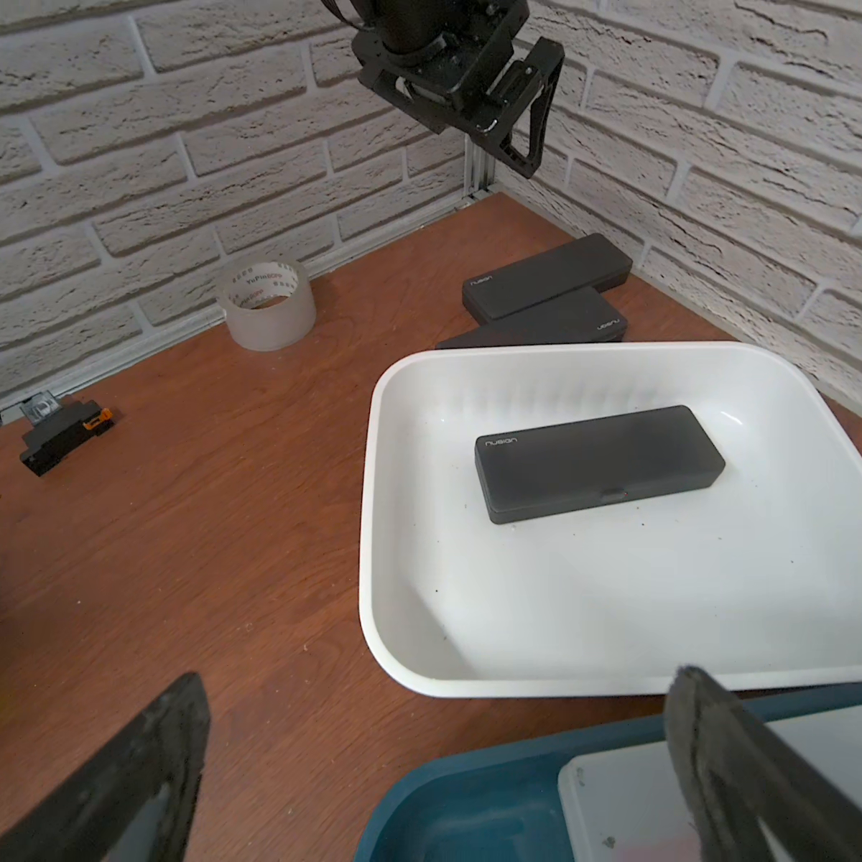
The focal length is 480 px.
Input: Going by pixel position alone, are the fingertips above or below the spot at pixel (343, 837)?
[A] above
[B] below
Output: [A]
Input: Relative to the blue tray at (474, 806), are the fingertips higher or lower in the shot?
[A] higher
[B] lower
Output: [A]
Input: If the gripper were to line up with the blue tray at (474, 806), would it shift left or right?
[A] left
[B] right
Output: [B]
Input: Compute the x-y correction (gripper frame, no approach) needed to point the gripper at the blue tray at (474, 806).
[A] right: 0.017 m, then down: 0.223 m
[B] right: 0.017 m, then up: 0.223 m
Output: [A]
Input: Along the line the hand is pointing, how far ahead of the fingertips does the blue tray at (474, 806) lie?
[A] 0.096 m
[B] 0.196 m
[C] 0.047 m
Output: [A]
